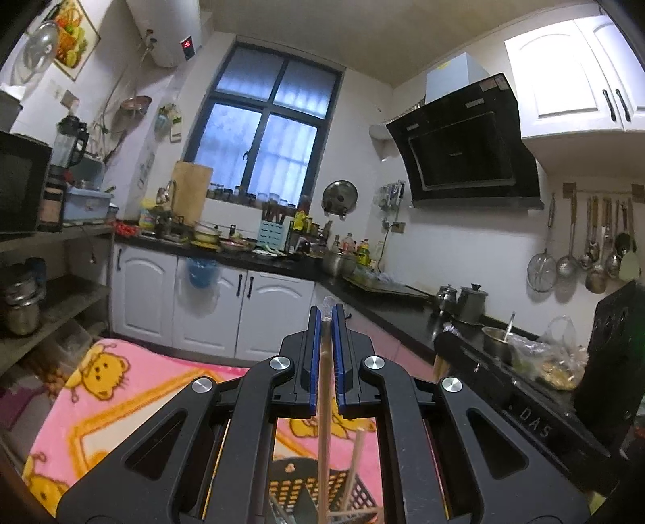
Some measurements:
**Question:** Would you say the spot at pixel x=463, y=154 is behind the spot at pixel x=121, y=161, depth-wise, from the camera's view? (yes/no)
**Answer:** no

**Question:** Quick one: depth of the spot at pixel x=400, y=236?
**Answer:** 171 centimetres

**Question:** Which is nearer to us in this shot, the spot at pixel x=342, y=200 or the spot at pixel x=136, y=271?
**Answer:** the spot at pixel x=136, y=271

